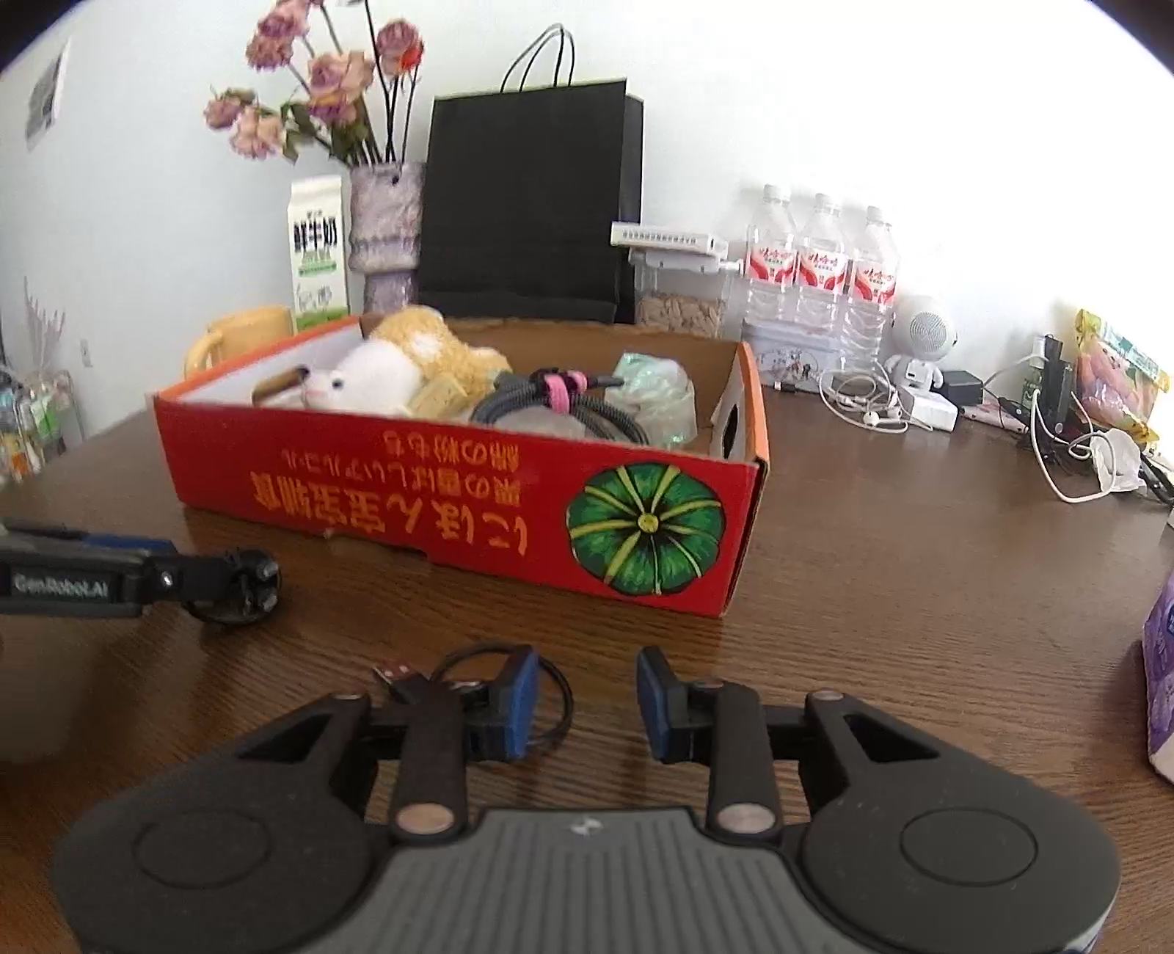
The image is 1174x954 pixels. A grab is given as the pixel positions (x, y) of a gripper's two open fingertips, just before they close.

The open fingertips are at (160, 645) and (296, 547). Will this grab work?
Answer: Yes

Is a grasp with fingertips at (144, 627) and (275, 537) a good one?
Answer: No

